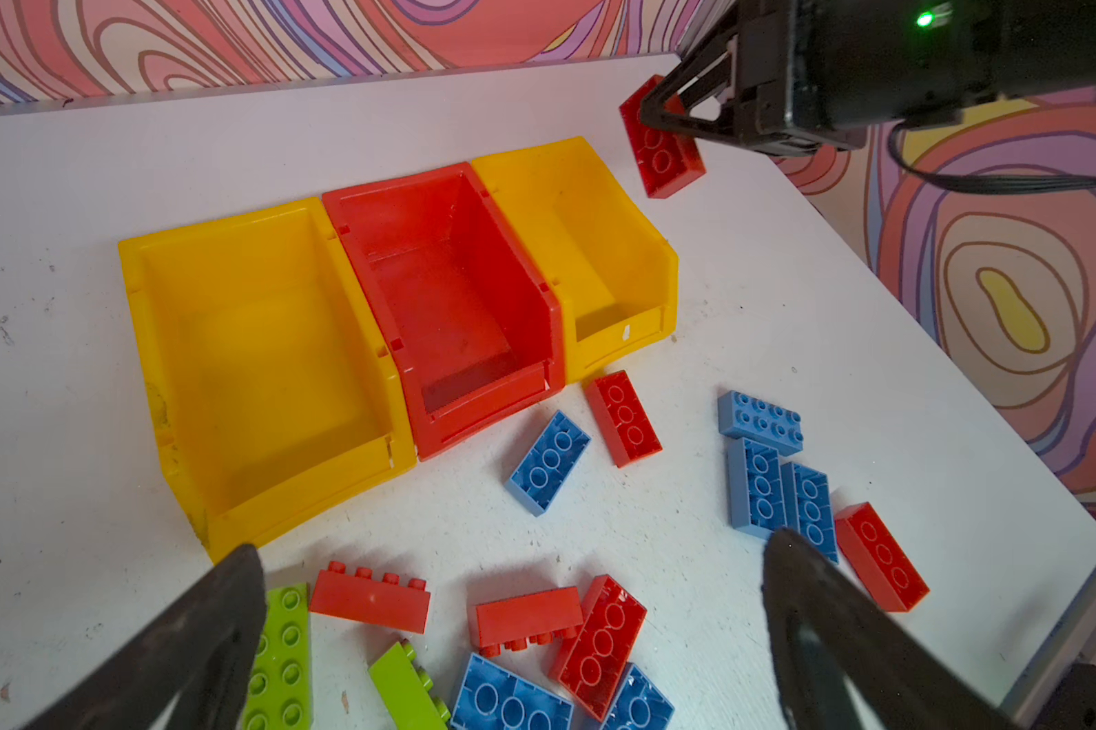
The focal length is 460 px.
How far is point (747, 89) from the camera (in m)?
0.209
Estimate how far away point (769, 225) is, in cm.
55.4
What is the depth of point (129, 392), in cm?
30.9
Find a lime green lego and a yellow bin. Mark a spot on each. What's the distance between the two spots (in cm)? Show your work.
Lime green lego: at (404, 682), depth ≈ 24.3 cm
Yellow bin: at (271, 372), depth ≈ 33.3 cm
Difference across the image ≈ 18.0 cm
Depth difference = 33.3 − 24.3 = 9.0 cm
Total distance = √(difference across the image² + depth difference²) = √(18.0² + 9.0²) = 20.1 cm
